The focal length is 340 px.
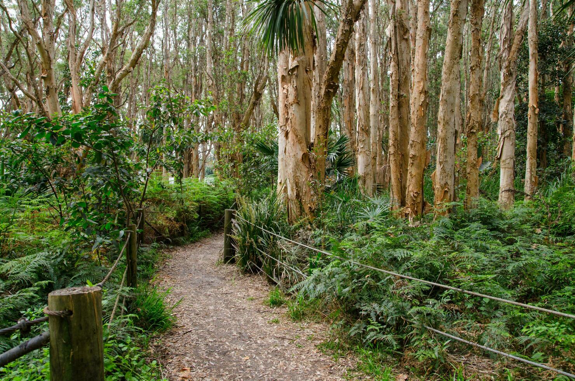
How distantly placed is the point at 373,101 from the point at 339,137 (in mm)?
2969

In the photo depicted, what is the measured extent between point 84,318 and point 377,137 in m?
11.9

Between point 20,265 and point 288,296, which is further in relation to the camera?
point 288,296

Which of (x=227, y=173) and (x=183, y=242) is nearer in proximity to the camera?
(x=183, y=242)

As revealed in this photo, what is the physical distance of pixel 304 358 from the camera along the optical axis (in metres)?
3.39

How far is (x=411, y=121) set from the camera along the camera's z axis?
661 cm

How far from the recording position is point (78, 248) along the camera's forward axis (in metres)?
4.32

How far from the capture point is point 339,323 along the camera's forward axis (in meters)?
3.59

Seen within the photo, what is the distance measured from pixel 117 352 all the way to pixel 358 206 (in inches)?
168

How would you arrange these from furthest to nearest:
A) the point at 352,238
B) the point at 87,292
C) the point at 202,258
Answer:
the point at 202,258
the point at 352,238
the point at 87,292

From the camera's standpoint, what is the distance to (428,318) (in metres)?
3.04

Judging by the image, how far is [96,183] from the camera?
157 inches

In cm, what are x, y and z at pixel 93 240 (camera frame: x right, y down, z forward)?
(-243, 62, 425)

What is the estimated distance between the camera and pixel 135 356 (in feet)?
9.51

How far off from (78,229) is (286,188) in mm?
3391

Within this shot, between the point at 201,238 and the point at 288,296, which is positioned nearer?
the point at 288,296

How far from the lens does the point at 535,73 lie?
934cm

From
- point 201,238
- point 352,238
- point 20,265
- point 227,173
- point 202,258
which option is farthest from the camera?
point 227,173

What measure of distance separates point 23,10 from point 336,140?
855cm

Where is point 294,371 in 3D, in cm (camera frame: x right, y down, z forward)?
(6, 170, 320)

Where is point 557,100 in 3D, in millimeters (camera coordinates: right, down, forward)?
(9988, -3339, 12594)

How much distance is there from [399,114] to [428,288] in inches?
208

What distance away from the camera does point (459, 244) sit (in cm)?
435
